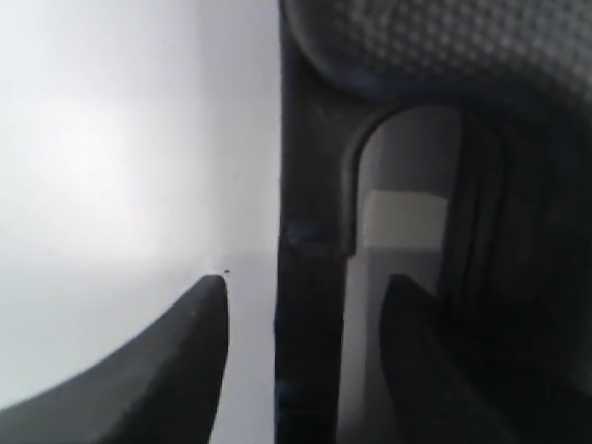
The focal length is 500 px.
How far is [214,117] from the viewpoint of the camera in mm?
125

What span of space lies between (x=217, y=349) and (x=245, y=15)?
78 millimetres

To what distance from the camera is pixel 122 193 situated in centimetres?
13.4

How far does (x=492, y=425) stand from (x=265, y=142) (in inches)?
3.28

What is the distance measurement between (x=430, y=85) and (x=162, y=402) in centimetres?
6.0

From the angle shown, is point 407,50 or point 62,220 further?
point 62,220

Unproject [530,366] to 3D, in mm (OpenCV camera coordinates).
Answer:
(37, 23, 80)

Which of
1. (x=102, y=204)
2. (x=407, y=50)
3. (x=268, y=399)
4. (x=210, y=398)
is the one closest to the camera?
(x=407, y=50)

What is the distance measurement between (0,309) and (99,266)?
0.034 m

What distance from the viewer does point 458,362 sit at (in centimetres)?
8.1

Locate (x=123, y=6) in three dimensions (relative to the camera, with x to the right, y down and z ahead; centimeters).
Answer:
(-4.0, -5.0, 11.6)

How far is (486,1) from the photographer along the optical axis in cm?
6.1

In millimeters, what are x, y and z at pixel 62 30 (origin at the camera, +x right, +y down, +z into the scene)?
(-55, -45, 119)

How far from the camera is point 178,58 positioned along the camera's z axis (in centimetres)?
12.0

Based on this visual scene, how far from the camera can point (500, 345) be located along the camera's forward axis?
0.093 m

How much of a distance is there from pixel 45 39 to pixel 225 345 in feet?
0.285

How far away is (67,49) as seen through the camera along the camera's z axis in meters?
0.120

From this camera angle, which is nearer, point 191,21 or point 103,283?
point 191,21

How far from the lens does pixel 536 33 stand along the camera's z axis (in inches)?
2.43

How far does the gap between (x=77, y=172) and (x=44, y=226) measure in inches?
0.76

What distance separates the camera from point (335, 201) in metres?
0.093

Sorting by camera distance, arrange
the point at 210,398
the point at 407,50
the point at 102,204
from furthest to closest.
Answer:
1. the point at 102,204
2. the point at 210,398
3. the point at 407,50

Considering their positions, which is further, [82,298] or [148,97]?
[82,298]
